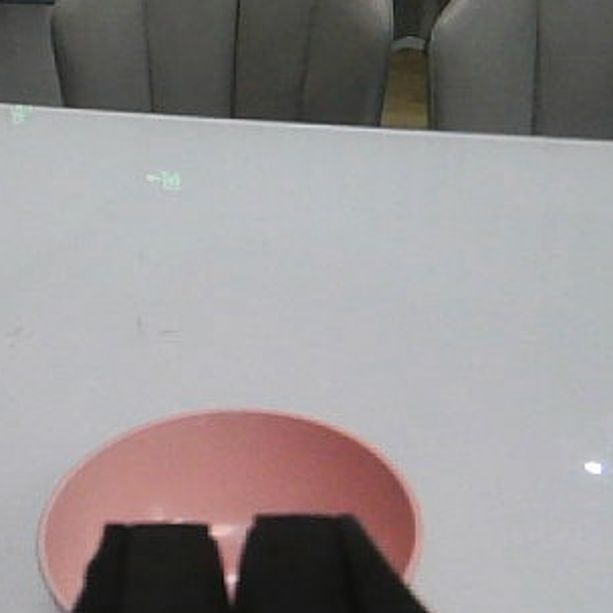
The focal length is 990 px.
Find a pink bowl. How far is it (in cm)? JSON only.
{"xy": [220, 468], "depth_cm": 41.0}
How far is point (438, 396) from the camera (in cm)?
51.3
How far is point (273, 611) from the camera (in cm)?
9.2
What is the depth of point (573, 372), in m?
0.53
